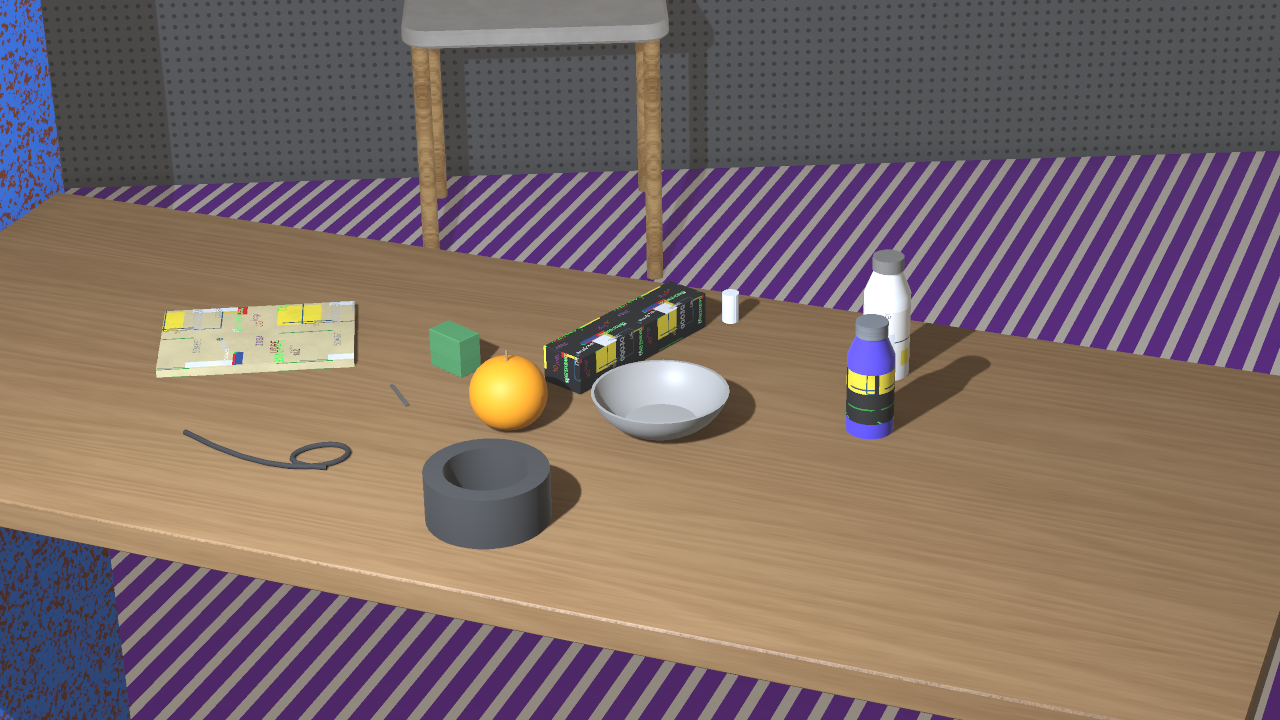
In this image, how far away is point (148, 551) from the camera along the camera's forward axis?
2.311 m

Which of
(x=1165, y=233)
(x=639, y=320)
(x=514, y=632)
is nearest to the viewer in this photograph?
(x=639, y=320)

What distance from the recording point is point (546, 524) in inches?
90.14

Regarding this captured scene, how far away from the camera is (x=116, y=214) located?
2917 millimetres

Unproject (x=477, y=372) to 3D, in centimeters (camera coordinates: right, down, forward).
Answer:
(-15.0, 1.2, 243.3)

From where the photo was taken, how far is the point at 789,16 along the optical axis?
189.37 inches

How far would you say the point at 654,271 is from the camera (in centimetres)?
449.8

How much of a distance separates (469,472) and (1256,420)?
73.4 cm

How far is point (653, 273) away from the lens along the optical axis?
449.9 cm

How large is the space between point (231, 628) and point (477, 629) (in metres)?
0.332

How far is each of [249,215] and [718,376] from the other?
96.85 inches

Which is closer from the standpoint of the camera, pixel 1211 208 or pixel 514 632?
pixel 514 632

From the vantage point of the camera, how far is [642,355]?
2570 mm

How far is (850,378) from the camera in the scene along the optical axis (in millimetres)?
2408

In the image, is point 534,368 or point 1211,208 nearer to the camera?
point 534,368

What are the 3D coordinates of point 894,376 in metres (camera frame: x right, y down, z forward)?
(0.233, 0.015, 2.411)

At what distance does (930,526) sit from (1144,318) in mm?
2147
